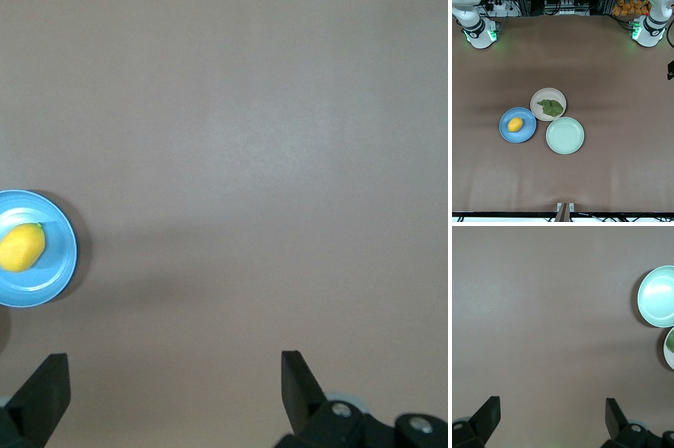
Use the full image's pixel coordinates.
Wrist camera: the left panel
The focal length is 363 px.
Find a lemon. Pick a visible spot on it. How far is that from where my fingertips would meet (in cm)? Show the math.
Where the fingertips would meet: at (176, 357), depth ≈ 16.4 cm
Lemon: at (21, 247), depth ≈ 54.2 cm
Forward = object depth - fingertip depth = 54.2 - 16.4 = 37.8 cm
Right of the fingertips ≈ -25.8 cm
Down from the fingertips ≈ -2.8 cm
Total distance = √(forward² + right² + down²) = √(37.8² + (-25.8)² + (-2.8)²) = 45.9 cm
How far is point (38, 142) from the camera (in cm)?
58.9
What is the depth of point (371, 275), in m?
0.59
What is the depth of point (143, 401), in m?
0.62
